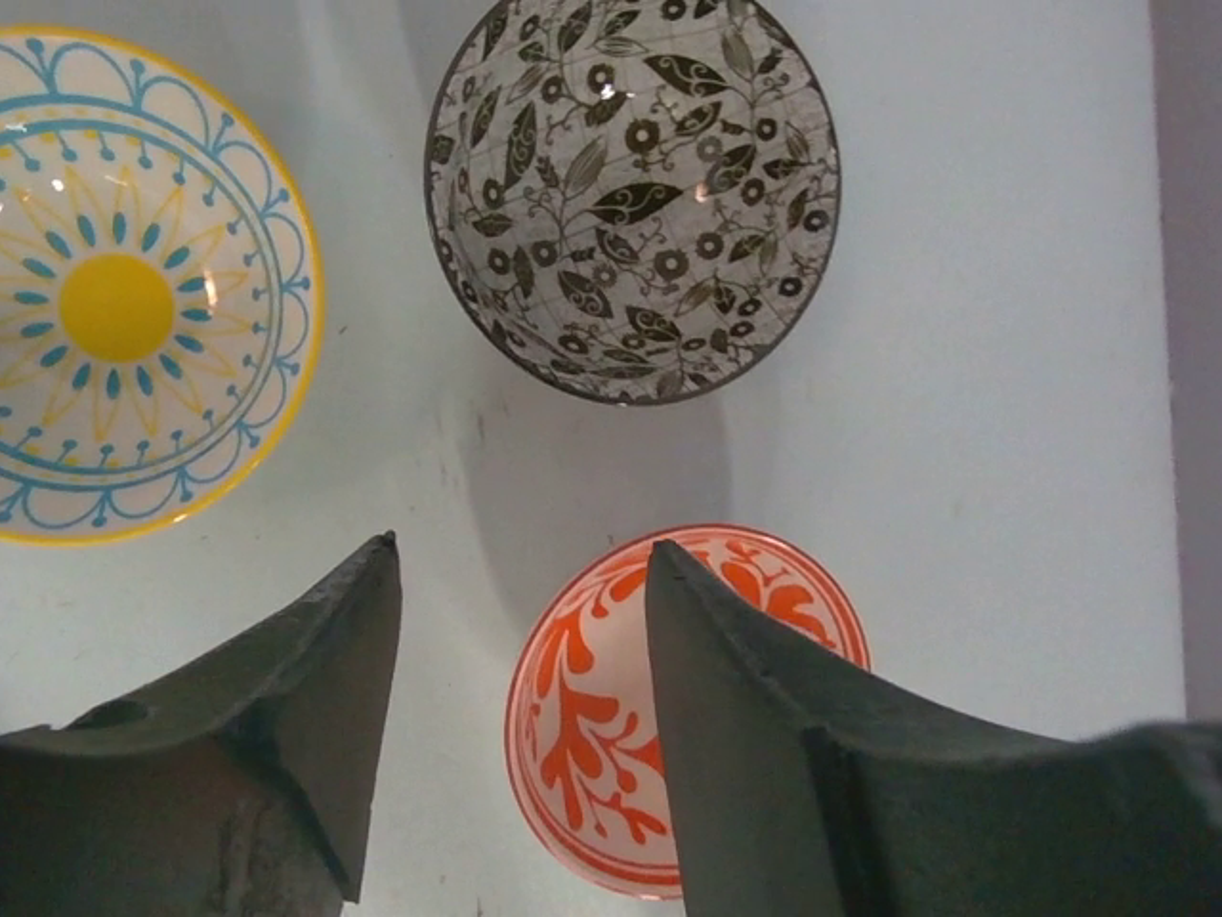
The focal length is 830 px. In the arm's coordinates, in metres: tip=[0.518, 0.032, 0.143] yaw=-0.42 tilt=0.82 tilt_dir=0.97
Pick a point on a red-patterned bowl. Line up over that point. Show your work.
Red-patterned bowl: at (581, 736)
Going straight down, the gripper lands at: (448, 472)
Gap right in the image ≈ 0.034 m
Gap up in the image ≈ -0.074 m
Image right, in the arm's axes = (cos(yaw), sin(yaw)) = (cos(-0.42), sin(-0.42)) = (0.913, -0.408)
Image up, in the arm's axes = (-sin(yaw), cos(yaw)) = (0.408, 0.913)
Move = gap right * image right + gap up * image up = 0.034 * (0.913, -0.408) + (-0.074) * (0.408, 0.913) = (0.001, -0.081) m
Target = tip + move = (0.518, 0.032) + (0.001, -0.081) = (0.519, -0.049) m
Length of the move = sqrt(0.001^2 + (-0.081)^2) = 0.081 m
Lined up before the move (within 0.02 m)? 0.081 >= 0.02, so no
